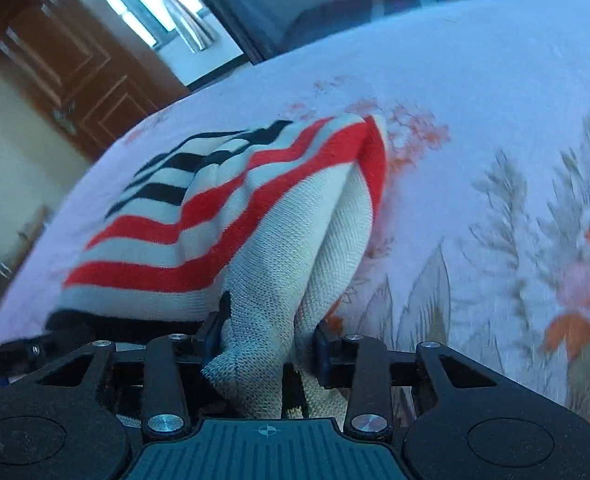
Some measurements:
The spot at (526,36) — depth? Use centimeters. About 16.4 cm.
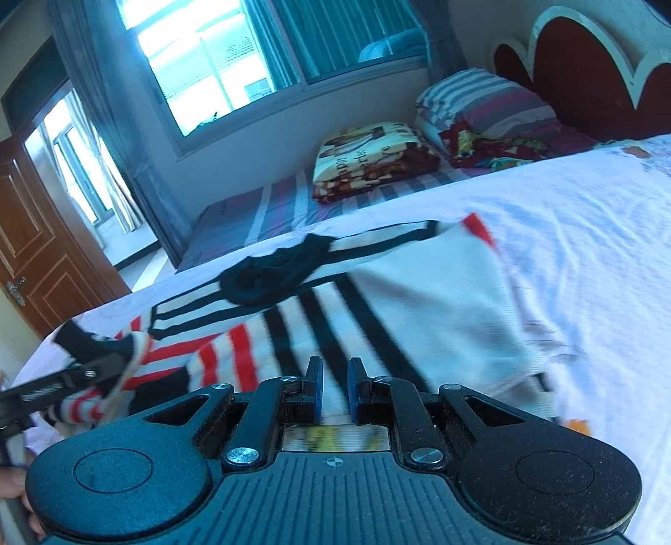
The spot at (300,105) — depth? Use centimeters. About 145.6 cm.
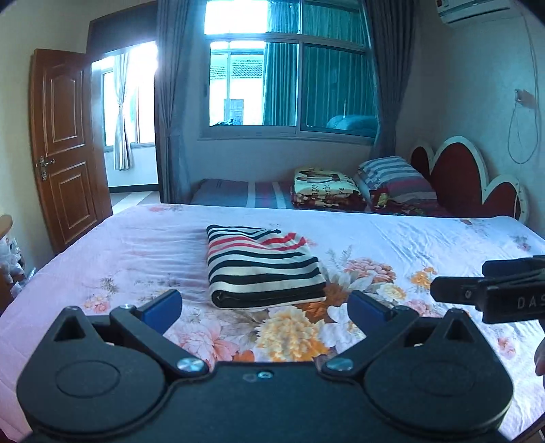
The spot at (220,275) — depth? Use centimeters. About 26.3 cm.
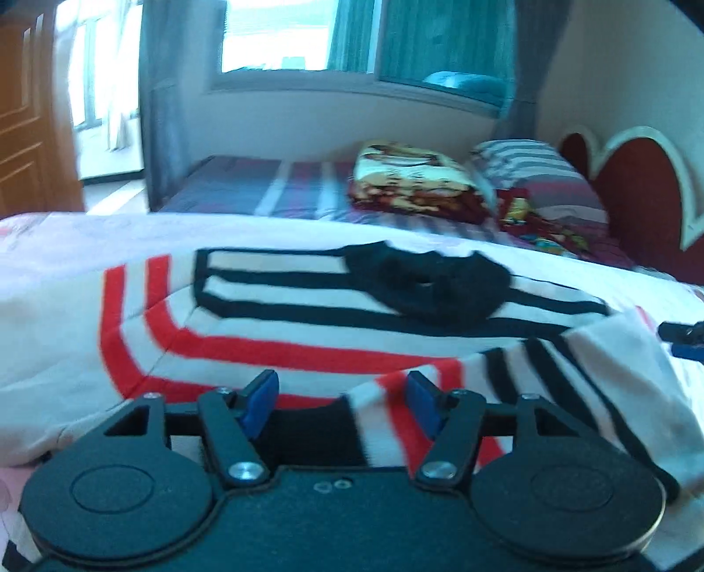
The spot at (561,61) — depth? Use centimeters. About 111.6 cm.
